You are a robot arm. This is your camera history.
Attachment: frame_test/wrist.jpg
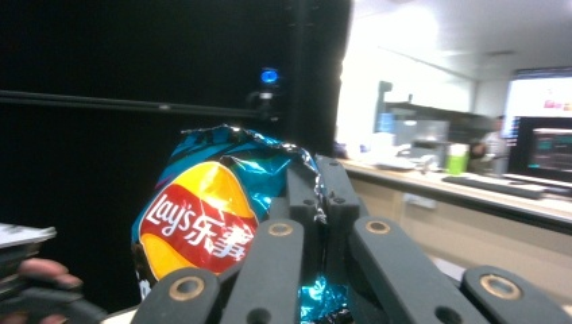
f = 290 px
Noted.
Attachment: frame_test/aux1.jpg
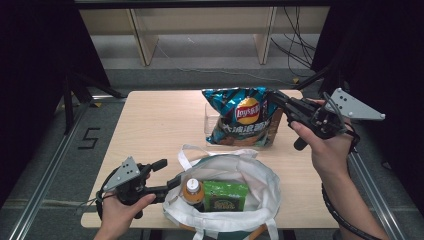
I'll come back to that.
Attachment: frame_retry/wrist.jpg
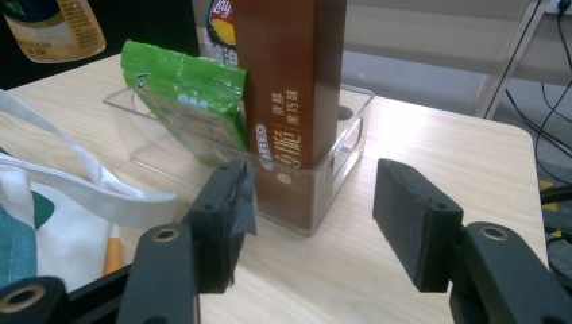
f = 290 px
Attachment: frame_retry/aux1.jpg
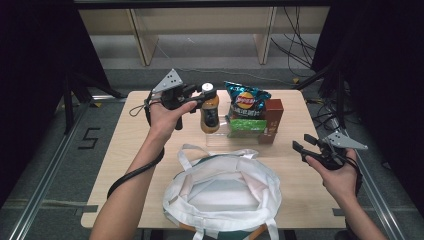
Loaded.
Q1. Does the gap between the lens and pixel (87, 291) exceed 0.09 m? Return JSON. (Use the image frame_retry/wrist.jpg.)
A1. {"answer": false}

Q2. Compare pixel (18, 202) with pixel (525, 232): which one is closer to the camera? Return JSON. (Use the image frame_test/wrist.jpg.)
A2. {"answer": "pixel (18, 202)"}

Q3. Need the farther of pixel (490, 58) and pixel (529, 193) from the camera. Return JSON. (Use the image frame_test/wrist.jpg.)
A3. {"answer": "pixel (490, 58)"}

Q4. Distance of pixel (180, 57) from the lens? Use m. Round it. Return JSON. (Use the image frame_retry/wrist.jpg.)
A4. {"answer_m": 0.2}

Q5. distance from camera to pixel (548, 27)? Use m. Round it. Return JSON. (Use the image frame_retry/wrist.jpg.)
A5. {"answer_m": 1.1}

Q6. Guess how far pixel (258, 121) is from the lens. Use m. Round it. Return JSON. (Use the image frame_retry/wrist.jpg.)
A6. {"answer_m": 0.2}

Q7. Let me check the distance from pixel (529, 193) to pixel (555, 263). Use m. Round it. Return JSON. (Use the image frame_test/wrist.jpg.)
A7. {"answer_m": 0.3}

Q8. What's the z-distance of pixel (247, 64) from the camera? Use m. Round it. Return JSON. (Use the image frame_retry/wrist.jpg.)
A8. {"answer_m": 0.2}

